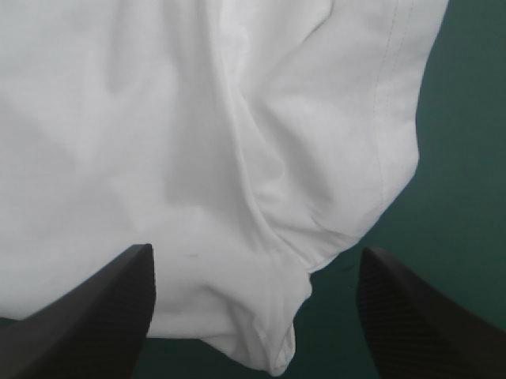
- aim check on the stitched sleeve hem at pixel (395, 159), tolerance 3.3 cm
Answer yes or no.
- no
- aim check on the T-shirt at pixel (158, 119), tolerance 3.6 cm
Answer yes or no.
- no
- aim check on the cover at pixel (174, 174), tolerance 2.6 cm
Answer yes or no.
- no
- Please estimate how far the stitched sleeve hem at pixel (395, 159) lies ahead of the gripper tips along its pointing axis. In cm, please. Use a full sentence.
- The approach-axis offset between the TCP and the stitched sleeve hem at pixel (395, 159) is 8.5 cm.
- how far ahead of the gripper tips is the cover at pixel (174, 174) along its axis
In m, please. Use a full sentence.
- Along where the gripper points, the separation between its tips and the cover at pixel (174, 174) is 0.094 m.
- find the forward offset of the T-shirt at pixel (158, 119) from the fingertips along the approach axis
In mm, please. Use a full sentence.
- Projected onto the approach axis, the distance from the fingertips to the T-shirt at pixel (158, 119) comes to 101 mm.
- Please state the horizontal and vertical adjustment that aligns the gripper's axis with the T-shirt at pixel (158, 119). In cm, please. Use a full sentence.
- It's 5.2 cm to the left and 2.5 cm up in the gripper's frame.
